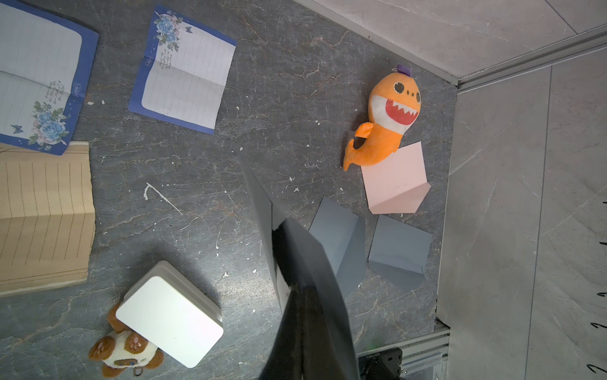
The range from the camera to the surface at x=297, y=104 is 0.435m.
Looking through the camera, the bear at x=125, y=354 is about 0.295m away.
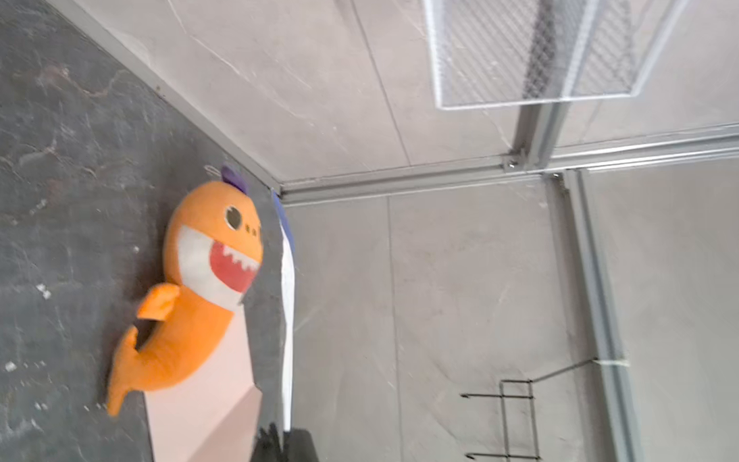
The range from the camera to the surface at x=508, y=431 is 0.733m.
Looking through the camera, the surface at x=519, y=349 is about 0.754m away.
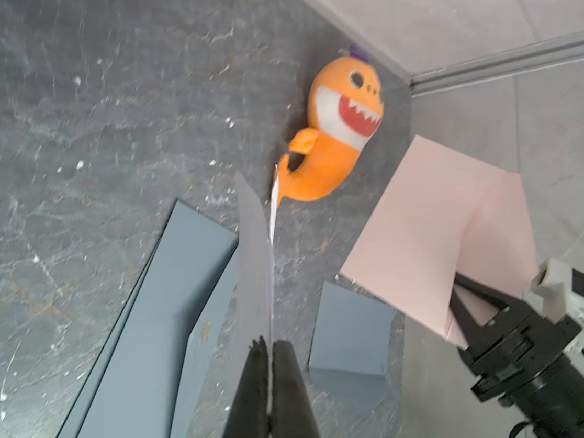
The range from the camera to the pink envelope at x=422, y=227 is 0.382m.
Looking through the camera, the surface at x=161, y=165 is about 0.347m away.
